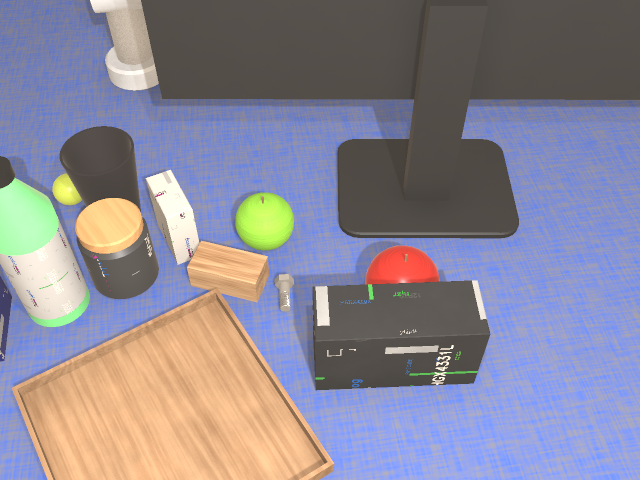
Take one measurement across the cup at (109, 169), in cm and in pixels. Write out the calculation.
Physical span ≈ 7.3 cm
Edges: (68, 174), (135, 167)
Span in pixels = √((135 − 68)² + (174 − 167)²) = 67 px
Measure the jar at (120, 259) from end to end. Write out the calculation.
Physical span ≈ 11.3 cm
Edges: (100, 200), (133, 296)
Span in pixels = √((133 − 100)² + (296 − 200)²) = 102 px
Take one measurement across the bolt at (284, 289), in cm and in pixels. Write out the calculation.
Physical span ≈ 4.3 cm
Edges: (284, 274), (284, 311)
Span in pixels = 311 − 274 = 37 px
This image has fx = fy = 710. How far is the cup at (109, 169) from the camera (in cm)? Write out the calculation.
Distance = focal length × physical span ÷ span in pixels = 710 × 7.3 ÷ 67 = 77.4 cm
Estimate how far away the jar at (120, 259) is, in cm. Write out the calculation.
Distance = focal length × physical span ÷ span in pixels = 710 × 11.3 ÷ 102 = 78.7 cm
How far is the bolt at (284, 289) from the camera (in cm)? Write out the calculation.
Distance = focal length × physical span ÷ span in pixels = 710 × 4.3 ÷ 37 = 82.5 cm
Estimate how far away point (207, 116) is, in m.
0.999
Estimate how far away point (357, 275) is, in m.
0.819
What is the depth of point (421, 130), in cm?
79.3
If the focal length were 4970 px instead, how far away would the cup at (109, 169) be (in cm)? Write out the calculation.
Distance = focal length × physical span ÷ span in pixels = 4970 × 7.3 ÷ 67 = 541.5 cm
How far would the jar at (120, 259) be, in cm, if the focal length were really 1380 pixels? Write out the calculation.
Distance = focal length × physical span ÷ span in pixels = 1380 × 11.3 ÷ 102 = 152.9 cm
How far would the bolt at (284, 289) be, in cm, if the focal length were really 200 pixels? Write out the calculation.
Distance = focal length × physical span ÷ span in pixels = 200 × 4.3 ÷ 37 = 23.2 cm
